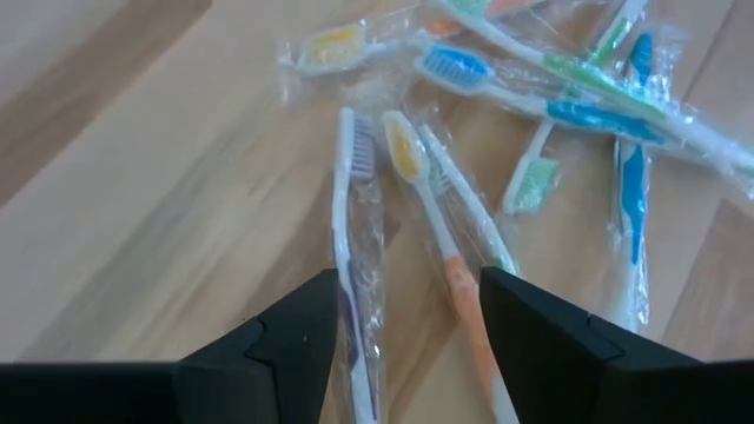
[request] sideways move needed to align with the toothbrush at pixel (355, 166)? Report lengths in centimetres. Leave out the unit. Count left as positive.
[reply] 2.1
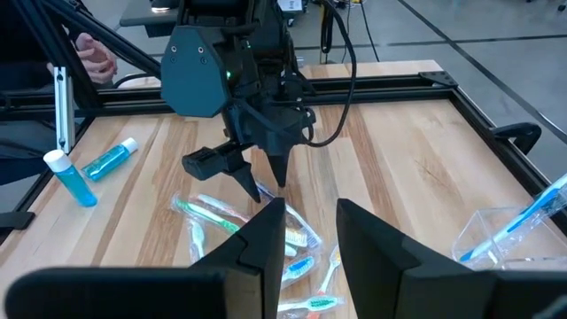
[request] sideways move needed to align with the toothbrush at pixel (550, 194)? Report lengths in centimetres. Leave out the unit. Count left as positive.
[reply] -24.6
